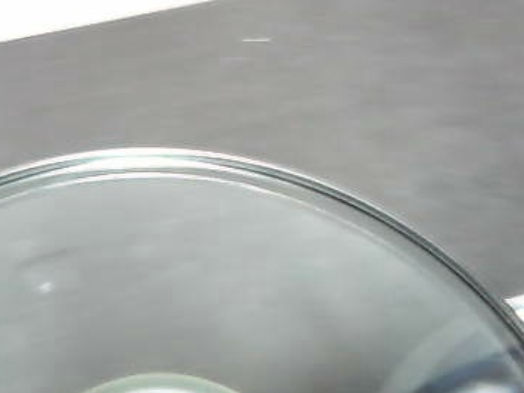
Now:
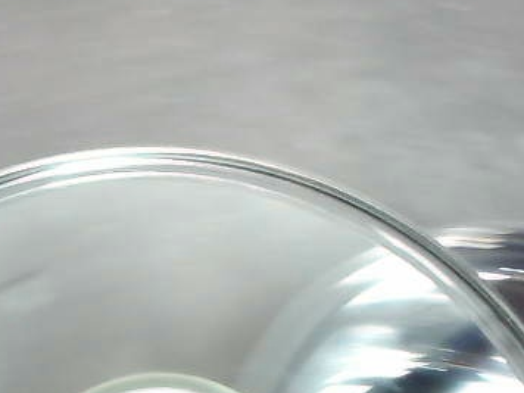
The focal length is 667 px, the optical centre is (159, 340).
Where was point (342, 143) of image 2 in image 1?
[427, 190]
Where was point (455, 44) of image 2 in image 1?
out of view
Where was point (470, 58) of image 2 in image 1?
out of view
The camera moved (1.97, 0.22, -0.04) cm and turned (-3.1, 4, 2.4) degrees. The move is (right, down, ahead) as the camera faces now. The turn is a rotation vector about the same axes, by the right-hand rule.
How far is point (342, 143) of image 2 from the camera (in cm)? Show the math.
Match in image 1: (427, 190)
Lens distortion: small
With the camera's turn undone = (427, 190) rotated by (3.1, -4, -2.4) degrees = (371, 146)
Disparity in x = 371 - 342 = 29 px
Pixels from centre = 371 - 159 = 212 px
Depth = (focal length * move right - pixels from centre * move ahead) / disparity = (667 * 1.97 - 212 * (-0.04)) / 29 = (1313.99 - (-8.48)) / 29 = 1322.47 / 29 = 45.6 cm
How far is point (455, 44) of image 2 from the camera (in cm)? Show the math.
Match in image 1: out of view, so can't triangulate
Depth by eye ~ 50.5 cm
